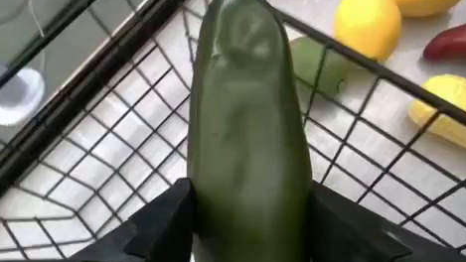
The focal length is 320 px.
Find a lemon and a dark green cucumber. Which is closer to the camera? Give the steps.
Lemon: pixel (368, 19), depth ≈ 24.4 cm
Dark green cucumber: pixel (248, 155), depth ≈ 9.0 cm
Depths: 9.0 < 24.4
Closer: dark green cucumber
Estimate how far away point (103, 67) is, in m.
0.33
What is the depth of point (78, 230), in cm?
27.9
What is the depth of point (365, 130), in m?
0.26
